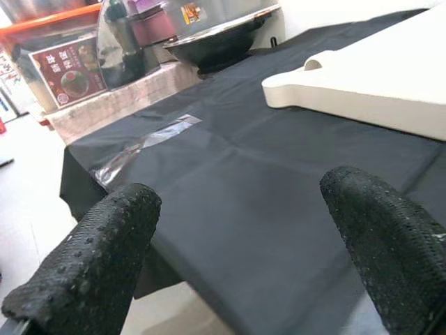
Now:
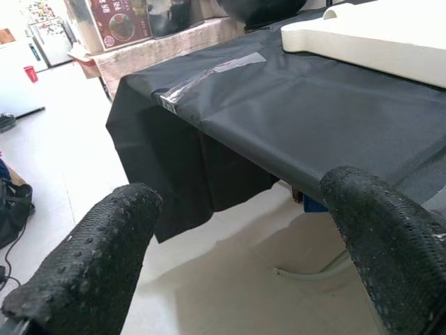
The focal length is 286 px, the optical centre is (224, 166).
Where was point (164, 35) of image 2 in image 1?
[120, 85]
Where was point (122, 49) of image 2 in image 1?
[77, 105]
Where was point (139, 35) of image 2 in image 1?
[93, 89]
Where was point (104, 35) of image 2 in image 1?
[57, 93]
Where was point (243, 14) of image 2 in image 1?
[194, 59]
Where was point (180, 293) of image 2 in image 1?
out of view
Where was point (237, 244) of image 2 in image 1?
hidden
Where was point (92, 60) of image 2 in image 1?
[46, 120]
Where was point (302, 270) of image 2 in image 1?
hidden
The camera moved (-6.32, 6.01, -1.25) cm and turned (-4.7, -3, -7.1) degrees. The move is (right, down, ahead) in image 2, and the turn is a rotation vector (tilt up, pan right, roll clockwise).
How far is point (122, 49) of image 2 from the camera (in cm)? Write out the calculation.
In image 1: (77, 105)
Lens distortion: small
Corrected for the turn = (77, 105) rotated by (4.7, 3, 7.1) degrees = (102, 65)
Parallax in x = 102 - 122 = -20 px
Pixels from centre = 102 - 224 = -122 px
Depth = (focal length × move right - pixels from centre × move ahead) / parallax = (286 × (-6.32) - (-122) × (-1.25)) / (-20) = (-1807.52 - 152.5) / (-20) = -1960.02 / (-20) = 98.0 cm
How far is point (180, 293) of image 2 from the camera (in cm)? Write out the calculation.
In image 1: out of view, so can't triangulate
Estimated depth ≈ 87.0 cm
